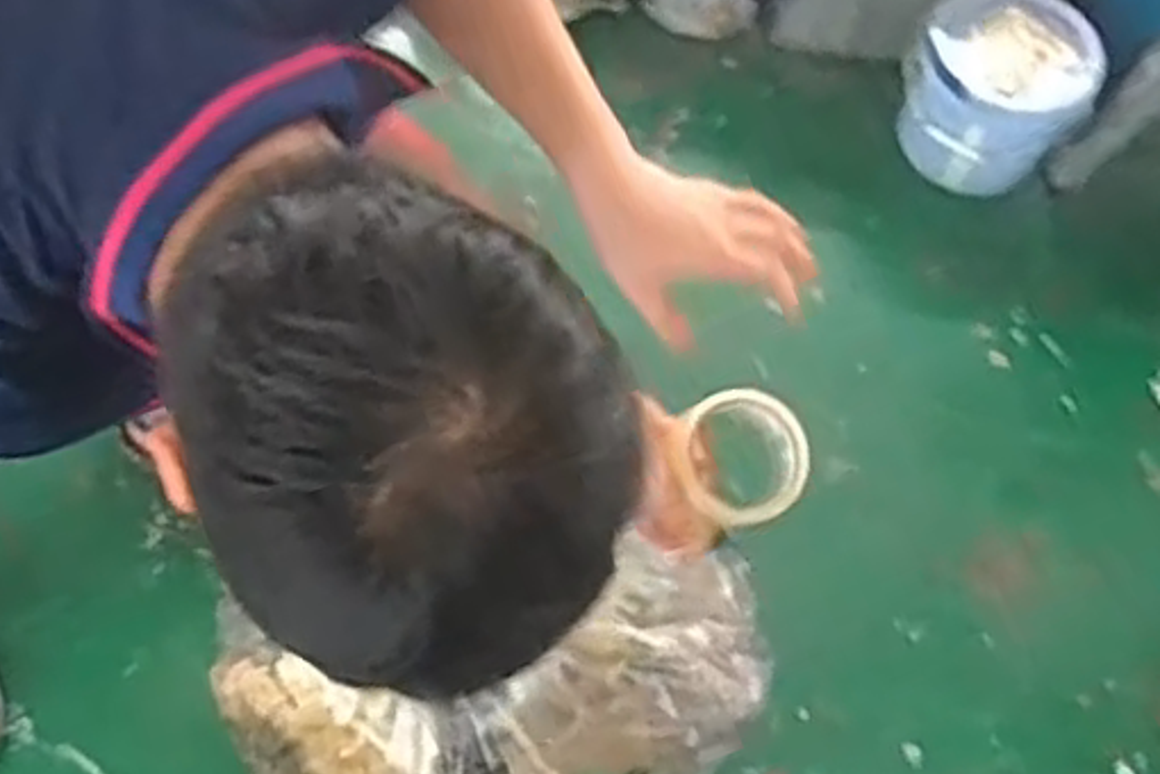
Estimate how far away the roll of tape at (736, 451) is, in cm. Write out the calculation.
Endpoints: (743, 387), (743, 529)
Actual size ≈ 10.0 cm
Size in the image = 529 - 387 = 142 px
Focal length ≈ 1340 px
Depth = focal length × actual size / size in the image = 1340 × 10.0 / 142 = 94.4 cm
